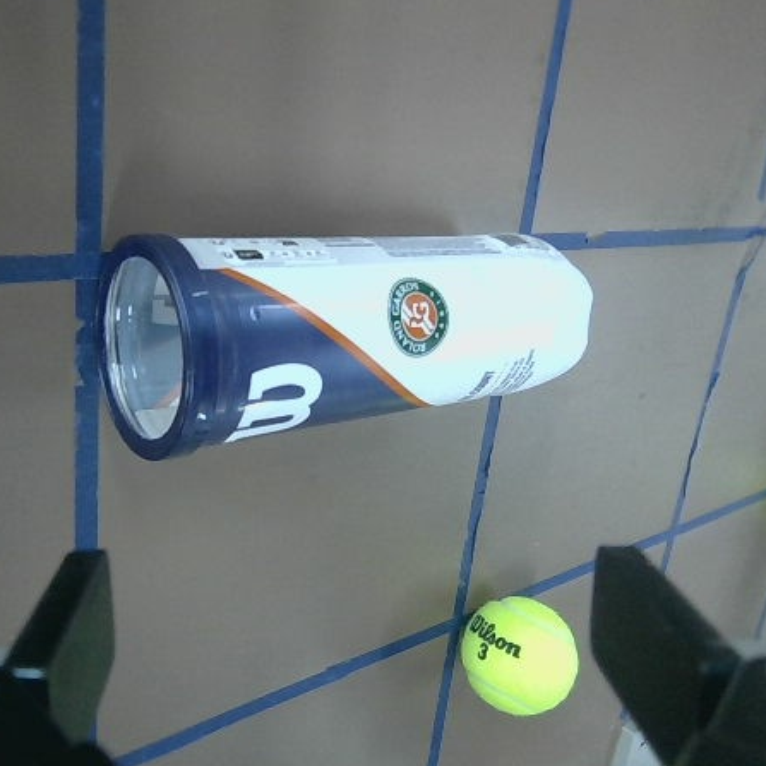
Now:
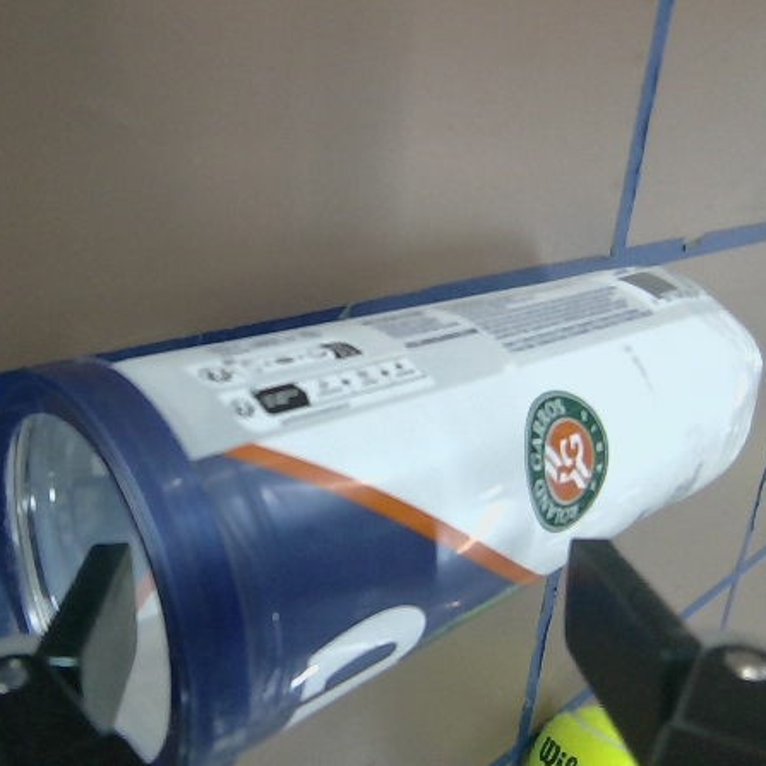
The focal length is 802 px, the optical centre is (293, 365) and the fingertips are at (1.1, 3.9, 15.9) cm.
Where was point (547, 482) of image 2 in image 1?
[402, 324]
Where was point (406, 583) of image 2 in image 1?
[309, 351]
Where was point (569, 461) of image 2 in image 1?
[419, 316]
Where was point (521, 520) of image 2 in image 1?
[383, 340]
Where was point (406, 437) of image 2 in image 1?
[318, 286]
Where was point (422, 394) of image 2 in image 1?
[328, 265]
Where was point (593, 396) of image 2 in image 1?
[440, 285]
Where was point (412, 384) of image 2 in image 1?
[323, 260]
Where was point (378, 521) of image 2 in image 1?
[293, 315]
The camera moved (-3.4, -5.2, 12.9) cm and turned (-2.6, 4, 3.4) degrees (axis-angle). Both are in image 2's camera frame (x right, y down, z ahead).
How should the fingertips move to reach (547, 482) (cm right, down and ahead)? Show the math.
In image 1: (402, 324)
Lens distortion: small
With the camera's turn undone = (402, 324) rotated by (2.6, -4, -3.4) degrees = (342, 283)
Shift in x = 342 − 547 = -205 px
Pixels from centre = 342 − 293 = 49 px
Depth = (focal length × move right − pixels from centre × move ahead) / shift = (802 × (-3.4) − 49 × 12.9) / (-205) = (-2726.8 − 632.1) / (-205) = -3358.9 / (-205) = 16.4 cm
Right of the camera = (x − centre x) × depth / focal length = (547 − 293) × 16.4 / 802 = 5.2 cm
Down from the camera = (y − centre y) × depth / focal length = (482 − 365) × 16.4 / 802 = 2.4 cm
Offset = (right, down, depth) − fingertips = (5.2, 2.4, 16.4) − (1.1, 3.9, 15.9) = (4.1, -1.5, 0.5) cm
Would the fingertips close on that exact spot? maybe
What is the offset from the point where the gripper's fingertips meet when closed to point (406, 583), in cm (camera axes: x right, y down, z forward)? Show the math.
In image 1: (309, 351)
Lens distortion: small
With the camera's turn undone = (309, 351) rotated by (2.6, -4, -3.4) degrees = (251, 315)
Shift in y = 315 − 583 = -268 px
Pixels from centre = 315 − 365 = -50 px
Depth = (focal length × move down − pixels from centre × move ahead) / shift = (802 × (-5.2) − (-50) × 12.9) / (-268) = (-4170.4 − (-645)) / (-268) = -3525.4 / (-268) = 13.2 cm
Right of the camera = (x − centre x) × depth / focal length = (406 − 293) × 13.2 / 802 = 1.9 cm
Down from the camera = (y − centre y) × depth / focal length = (583 − 365) × 13.2 / 802 = 3.6 cm
Offset = (right, down, depth) − fingertips = (1.9, 3.6, 13.2) − (1.1, 3.9, 15.9) = (0.8, -0.3, -2.7) cm
Would the fingertips close on that exact spot? maybe
